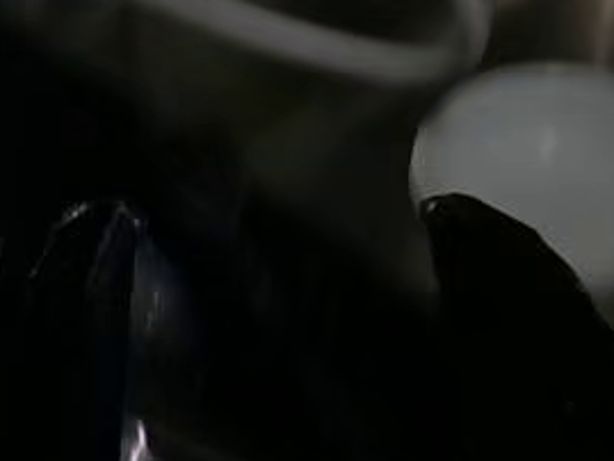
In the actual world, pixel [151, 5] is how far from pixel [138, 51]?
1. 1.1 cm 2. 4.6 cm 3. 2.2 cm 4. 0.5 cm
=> 3. 2.2 cm
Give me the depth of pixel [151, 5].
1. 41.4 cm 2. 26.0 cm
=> 1. 41.4 cm
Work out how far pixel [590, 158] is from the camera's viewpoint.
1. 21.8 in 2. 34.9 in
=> 1. 21.8 in
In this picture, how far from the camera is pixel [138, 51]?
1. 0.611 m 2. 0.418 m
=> 2. 0.418 m
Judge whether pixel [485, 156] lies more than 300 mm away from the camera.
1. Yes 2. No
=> 1. Yes
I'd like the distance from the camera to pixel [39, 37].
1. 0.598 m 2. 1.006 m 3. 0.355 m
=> 3. 0.355 m
